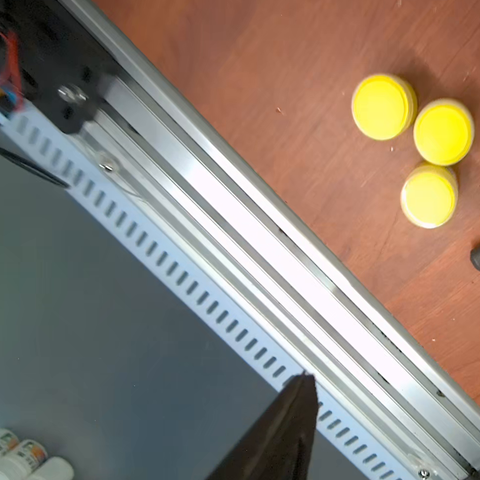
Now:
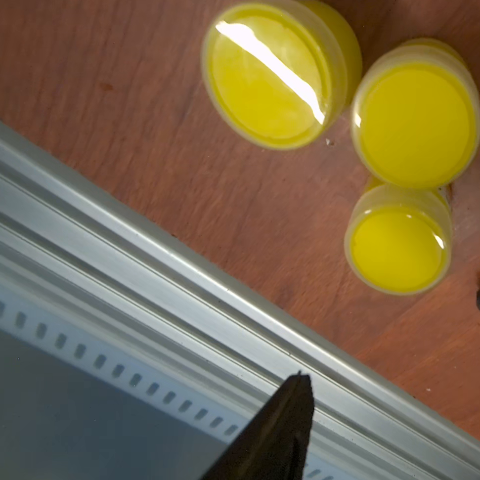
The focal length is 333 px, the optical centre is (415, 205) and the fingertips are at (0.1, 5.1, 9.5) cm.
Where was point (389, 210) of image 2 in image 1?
[425, 176]
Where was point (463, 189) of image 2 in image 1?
[465, 182]
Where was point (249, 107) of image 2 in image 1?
[367, 119]
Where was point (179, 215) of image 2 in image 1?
[294, 187]
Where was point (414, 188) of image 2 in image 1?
[439, 165]
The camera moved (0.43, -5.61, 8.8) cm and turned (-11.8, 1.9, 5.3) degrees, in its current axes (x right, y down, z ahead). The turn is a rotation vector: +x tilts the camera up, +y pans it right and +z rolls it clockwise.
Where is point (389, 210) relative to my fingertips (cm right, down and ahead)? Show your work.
Same point in image 1: (425, 176)
Lens distortion: small
Without the rotation = (425, 176) rotated by (11.8, -1.9, -5.3) degrees = (408, 104)
Parallax in y = 104 − 210 = -106 px
Pixels from centre = 104 − 205 = -101 px
Depth = (focal length × move down − pixels from centre × move ahead) / parallax = (333 × (-5.61) − (-101) × 8.8) / (-106) = (-1868.13 − (-888.8)) / (-106) = -979.33 / (-106) = 9.2 cm
Right of the camera = (x − centre x) × depth / focal length = (389 − 415) × 9.2 / 333 = -0.7 cm
Down from the camera = (y − centre y) × depth / focal length = (210 − 205) × 9.2 / 333 = 0.1 cm
From the fingertips = (right, down, depth) − fingertips = (-0.7, 0.1, 9.2) − (0.1, 5.1, 9.5) = (-0.8, -5.0, -0.3) cm
Is that point where the fingertips would close? no
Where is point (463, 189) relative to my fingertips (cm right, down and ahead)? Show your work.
Same point in image 1: (465, 182)
Lens distortion: small
Without the rotation = (465, 182) rotated by (11.8, -1.9, -5.3) degrees = (450, 107)
Parallax in y = 107 − 189 = -82 px
Pixels from centre = 107 − 205 = -98 px
Depth = (focal length × move down − pixels from centre × move ahead) / parallax = (333 × (-5.61) − (-98) × 8.8) / (-82) = (-1868.13 − (-862.4)) / (-82) = -1005.73 / (-82) = 12.3 cm
Right of the camera = (x − centre x) × depth / focal length = (463 − 415) × 12.3 / 333 = 1.8 cm
Down from the camera = (y − centre y) × depth / focal length = (189 − 205) × 12.3 / 333 = -0.6 cm
From the fingertips = (right, down, depth) − fingertips = (1.8, -0.6, 12.3) − (0.1, 5.1, 9.5) = (1.7, -5.7, 2.8) cm
Is that point where the fingertips would close? no
